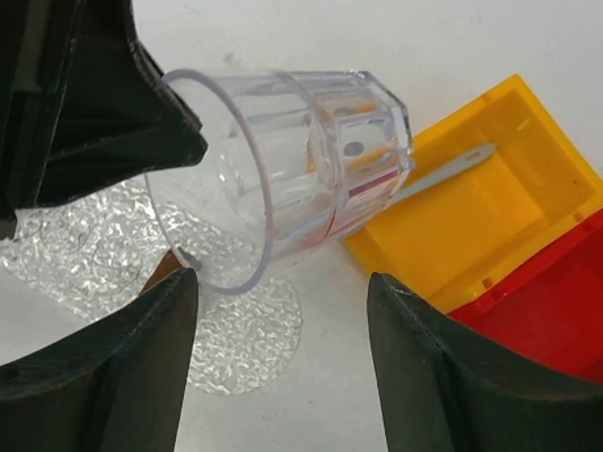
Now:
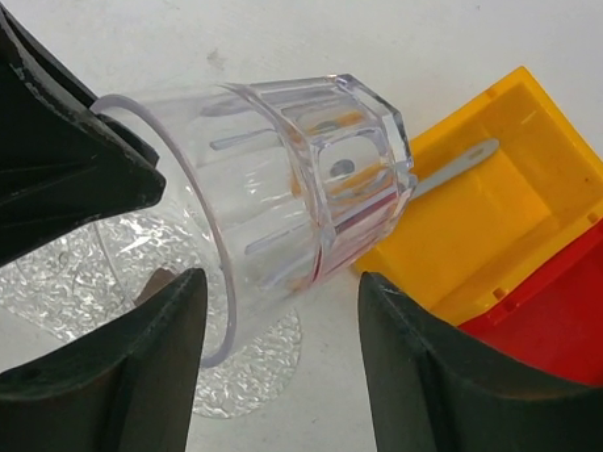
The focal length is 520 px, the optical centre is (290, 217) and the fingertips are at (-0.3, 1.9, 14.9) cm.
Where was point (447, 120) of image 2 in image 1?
[444, 121]
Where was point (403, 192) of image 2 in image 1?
[403, 172]
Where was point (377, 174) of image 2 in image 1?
[383, 155]
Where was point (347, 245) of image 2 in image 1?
[354, 210]
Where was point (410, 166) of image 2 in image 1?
[410, 152]
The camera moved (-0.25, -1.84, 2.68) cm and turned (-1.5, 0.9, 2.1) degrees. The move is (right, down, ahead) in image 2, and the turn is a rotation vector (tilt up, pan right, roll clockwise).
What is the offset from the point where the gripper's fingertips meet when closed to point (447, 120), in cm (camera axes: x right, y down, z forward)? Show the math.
In image 1: (444, 121)
Lens distortion: small
Corrected for the turn = (444, 121) rotated by (1.5, -0.9, -2.1) degrees = (432, 102)
Disparity in y = 102 − 120 = -18 px
Pixels from centre = 102 − 217 = -115 px
Depth = (focal length × move down − pixels from centre × move ahead) / disparity = (520 × (-1.84) − (-115) × 2.68) / (-18) = (-956.8 − (-308.2)) / (-18) = -648.6 / (-18) = 36.0 cm
Right of the camera = (x − centre x) × depth / focal length = (447 − 290) × 36.0 / 520 = 10.9 cm
Down from the camera = (y − centre y) × depth / focal length = (120 − 217) × 36.0 / 520 = -6.7 cm
Offset = (right, down, depth) − fingertips = (10.9, -6.7, 36.0) − (-0.3, 1.9, 14.9) = (11.2, -8.6, 21.1) cm
Between the fingers? no
